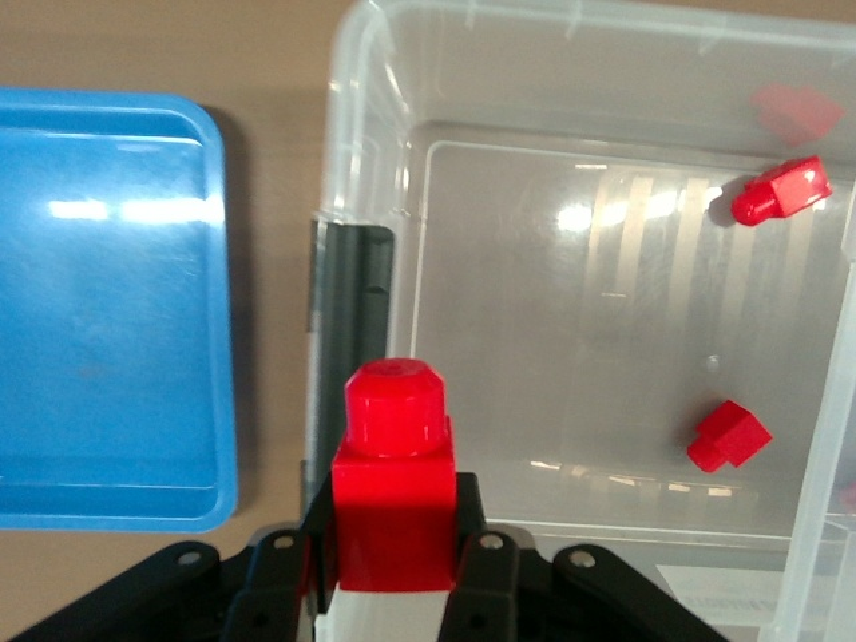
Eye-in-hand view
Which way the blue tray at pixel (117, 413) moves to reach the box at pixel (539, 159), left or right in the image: right.
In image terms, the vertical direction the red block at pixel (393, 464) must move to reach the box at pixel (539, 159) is up.
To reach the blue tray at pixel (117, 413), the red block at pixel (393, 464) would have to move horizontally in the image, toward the left.
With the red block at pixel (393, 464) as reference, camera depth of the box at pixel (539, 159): farther.
